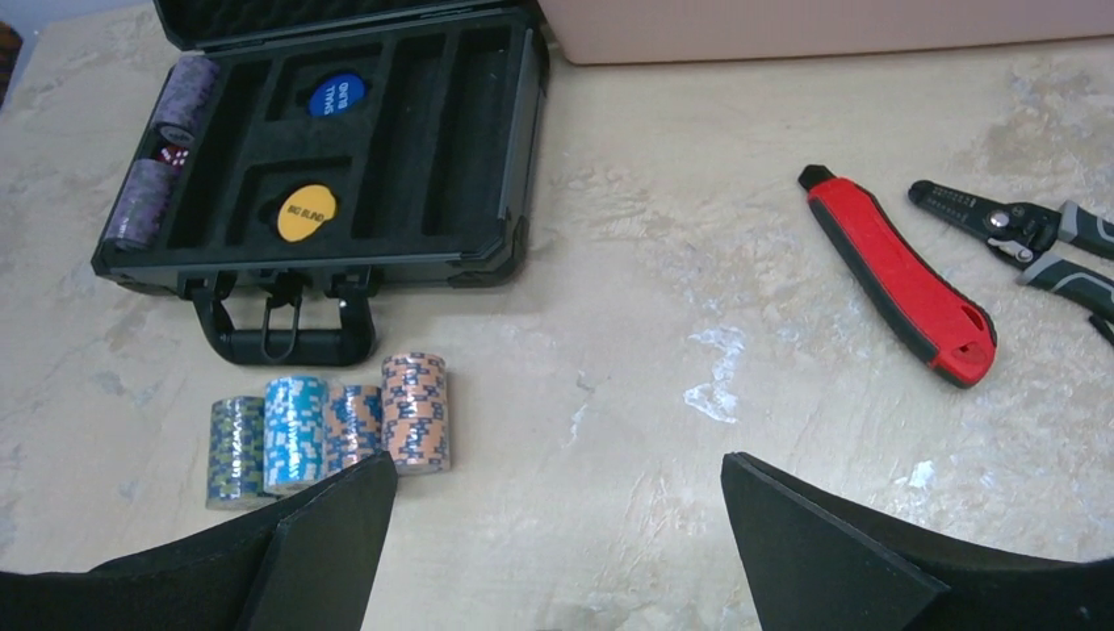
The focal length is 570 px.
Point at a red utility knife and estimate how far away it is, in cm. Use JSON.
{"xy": [941, 325], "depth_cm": 29.9}
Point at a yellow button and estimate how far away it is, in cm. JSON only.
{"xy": [308, 210], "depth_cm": 41.5}
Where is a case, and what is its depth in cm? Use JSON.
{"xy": [419, 158], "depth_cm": 41.3}
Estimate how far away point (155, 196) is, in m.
0.421
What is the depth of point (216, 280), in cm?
39.2
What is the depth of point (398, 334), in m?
0.401
